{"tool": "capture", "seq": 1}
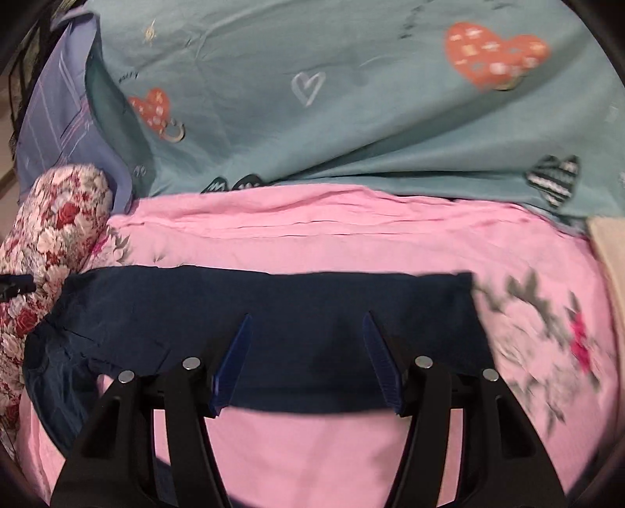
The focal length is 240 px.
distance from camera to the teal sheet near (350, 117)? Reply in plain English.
Around 26.8 cm.
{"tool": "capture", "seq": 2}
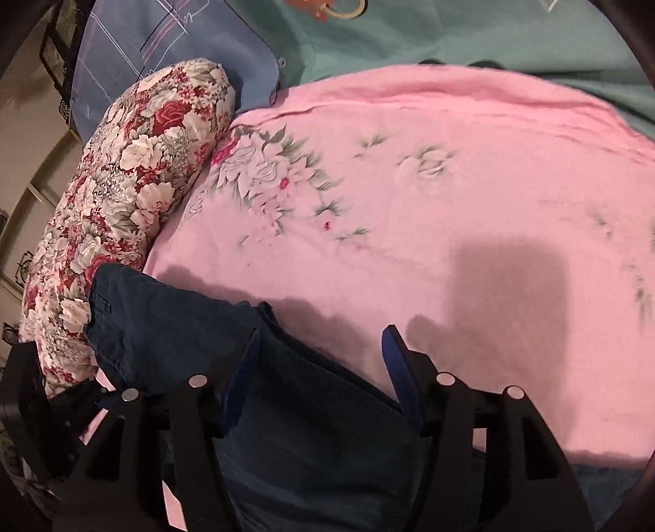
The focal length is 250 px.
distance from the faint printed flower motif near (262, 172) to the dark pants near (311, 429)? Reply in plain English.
27.2 cm or so.
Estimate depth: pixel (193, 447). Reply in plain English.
Roughly 4.6 cm from the viewpoint.
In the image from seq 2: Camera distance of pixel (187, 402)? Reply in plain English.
Roughly 6.2 cm.
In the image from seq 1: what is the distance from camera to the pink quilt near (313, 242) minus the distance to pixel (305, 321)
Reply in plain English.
8.2 cm farther.
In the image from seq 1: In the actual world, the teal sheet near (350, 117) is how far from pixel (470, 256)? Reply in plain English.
Roughly 22.6 cm.
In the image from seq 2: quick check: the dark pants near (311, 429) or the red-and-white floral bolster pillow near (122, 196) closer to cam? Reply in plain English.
The nearer one is the dark pants.
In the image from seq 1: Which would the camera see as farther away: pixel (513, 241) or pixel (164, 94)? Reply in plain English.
Pixel (164, 94) is deeper.
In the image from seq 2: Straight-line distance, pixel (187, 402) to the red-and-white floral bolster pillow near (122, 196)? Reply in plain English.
About 35.9 cm.
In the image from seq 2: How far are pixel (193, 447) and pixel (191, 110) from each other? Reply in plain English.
43.9 cm or so.
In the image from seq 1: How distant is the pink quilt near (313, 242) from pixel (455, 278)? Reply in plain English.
Somewhere around 17.0 cm.
